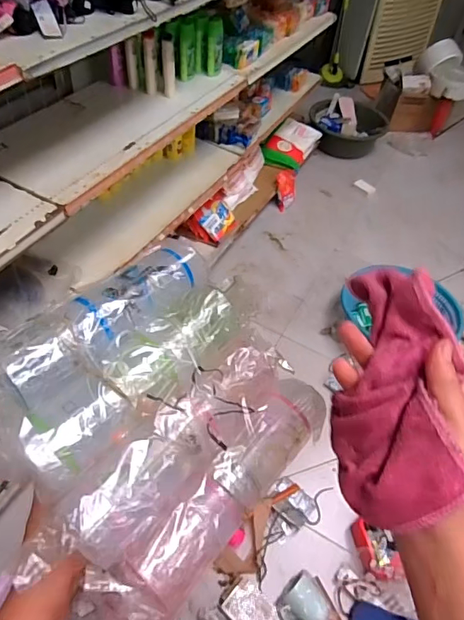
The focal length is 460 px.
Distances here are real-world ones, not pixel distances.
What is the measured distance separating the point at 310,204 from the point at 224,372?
6.206 ft

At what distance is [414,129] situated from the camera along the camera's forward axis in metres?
2.465

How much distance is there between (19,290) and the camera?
1118 millimetres

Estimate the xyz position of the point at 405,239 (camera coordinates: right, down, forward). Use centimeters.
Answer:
(80.4, -32.5, 210.8)

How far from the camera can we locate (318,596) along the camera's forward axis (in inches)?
45.75

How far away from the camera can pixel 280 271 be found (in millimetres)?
1943

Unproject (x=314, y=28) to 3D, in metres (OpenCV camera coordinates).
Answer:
(0.336, -1.150, 1.861)

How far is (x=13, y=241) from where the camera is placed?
0.957 meters

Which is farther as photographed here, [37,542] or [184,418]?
[184,418]

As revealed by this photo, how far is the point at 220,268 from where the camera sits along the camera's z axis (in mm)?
1873

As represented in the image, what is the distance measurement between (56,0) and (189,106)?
0.506 m

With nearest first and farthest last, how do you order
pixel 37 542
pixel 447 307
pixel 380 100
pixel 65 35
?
pixel 37 542 → pixel 65 35 → pixel 447 307 → pixel 380 100

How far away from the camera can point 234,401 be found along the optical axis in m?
0.401

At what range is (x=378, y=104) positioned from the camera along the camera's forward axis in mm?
2552

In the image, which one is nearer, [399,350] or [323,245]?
[399,350]

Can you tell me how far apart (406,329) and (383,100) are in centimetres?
261.4

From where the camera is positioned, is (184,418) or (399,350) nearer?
(399,350)

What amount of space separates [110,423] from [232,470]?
0.108 m

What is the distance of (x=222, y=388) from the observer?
39.9cm

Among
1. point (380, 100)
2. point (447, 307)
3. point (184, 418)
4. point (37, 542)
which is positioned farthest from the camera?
point (380, 100)

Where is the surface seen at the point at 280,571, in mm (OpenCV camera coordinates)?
(131, 706, 1233)

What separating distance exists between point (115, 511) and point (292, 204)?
6.488ft

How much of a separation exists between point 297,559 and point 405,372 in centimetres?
114.0
